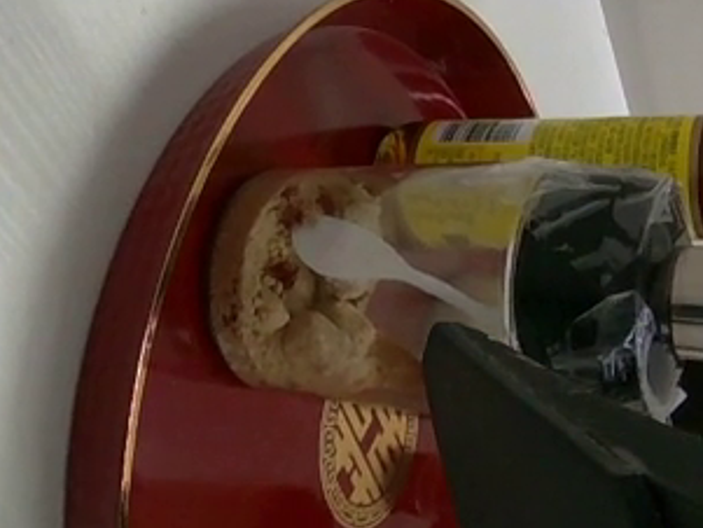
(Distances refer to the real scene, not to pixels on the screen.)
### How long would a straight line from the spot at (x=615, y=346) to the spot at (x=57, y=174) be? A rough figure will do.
13cm

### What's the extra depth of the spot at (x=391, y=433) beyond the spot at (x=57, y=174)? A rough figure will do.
14cm

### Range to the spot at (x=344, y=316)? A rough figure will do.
24cm

